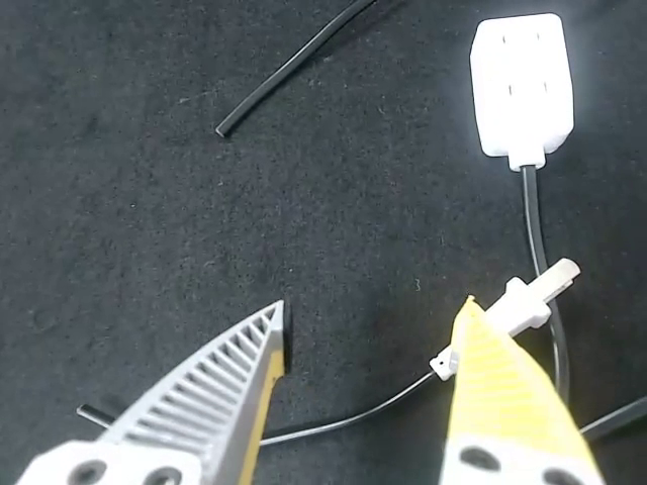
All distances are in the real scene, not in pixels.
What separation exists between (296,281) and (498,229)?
75 mm

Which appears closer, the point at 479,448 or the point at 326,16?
the point at 479,448

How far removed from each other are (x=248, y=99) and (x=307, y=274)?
8.2 cm

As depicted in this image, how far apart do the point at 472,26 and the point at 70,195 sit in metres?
0.19

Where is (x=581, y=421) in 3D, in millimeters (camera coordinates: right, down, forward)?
(83, 57, 142)

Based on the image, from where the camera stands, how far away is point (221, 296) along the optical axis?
17.3 cm

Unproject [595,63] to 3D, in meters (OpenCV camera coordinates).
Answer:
(0.112, -0.069, 0.182)

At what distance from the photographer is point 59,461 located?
0.07m

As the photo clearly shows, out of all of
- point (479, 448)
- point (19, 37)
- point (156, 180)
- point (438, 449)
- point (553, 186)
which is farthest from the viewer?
point (19, 37)

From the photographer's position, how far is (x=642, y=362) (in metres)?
0.14

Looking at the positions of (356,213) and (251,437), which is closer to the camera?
(251,437)

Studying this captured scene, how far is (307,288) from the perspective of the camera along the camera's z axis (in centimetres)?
16.9

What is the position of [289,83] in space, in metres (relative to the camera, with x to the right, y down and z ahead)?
(-0.010, -0.067, 0.200)

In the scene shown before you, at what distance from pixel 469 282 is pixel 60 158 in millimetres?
180

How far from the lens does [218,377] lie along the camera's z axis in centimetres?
9.7

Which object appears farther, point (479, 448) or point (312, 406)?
point (312, 406)

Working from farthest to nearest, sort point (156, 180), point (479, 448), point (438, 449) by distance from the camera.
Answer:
point (156, 180)
point (438, 449)
point (479, 448)

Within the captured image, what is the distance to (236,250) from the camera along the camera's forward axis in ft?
0.58

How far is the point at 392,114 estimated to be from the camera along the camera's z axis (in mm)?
187

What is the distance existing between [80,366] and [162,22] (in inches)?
6.32

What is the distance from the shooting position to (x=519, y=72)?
0.536ft

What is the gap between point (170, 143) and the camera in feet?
0.65
